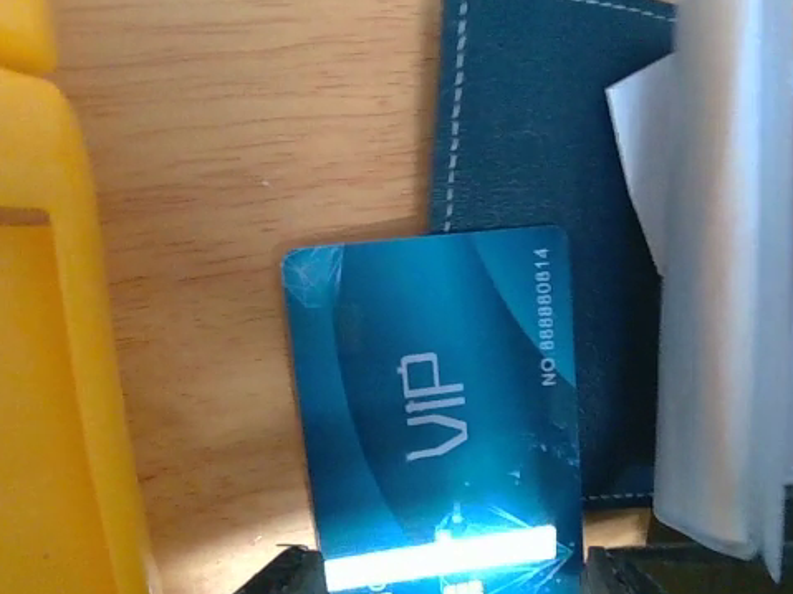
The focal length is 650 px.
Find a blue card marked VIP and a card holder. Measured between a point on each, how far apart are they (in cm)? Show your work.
Blue card marked VIP: at (432, 353), depth ≈ 12.1 cm
Card holder: at (532, 42), depth ≈ 12.5 cm
Difference across the image ≈ 6.3 cm
Depth difference = 12.5 - 12.1 = 0.4 cm
Straight-line distance = √(difference across the image² + depth difference²) = √(6.3² + 0.4²) = 6.3 cm
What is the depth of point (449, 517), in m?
0.127
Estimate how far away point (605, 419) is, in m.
0.139
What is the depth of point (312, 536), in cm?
12.4
